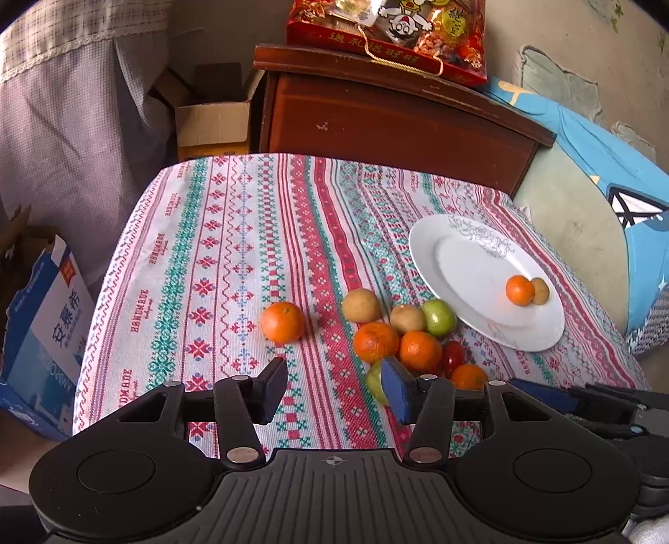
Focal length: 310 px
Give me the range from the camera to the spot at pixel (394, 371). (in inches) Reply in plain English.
The depth is 4.8 in.
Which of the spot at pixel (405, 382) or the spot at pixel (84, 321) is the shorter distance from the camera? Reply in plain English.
The spot at pixel (405, 382) is closer.
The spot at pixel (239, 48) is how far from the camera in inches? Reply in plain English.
Looks like 21.5 in.
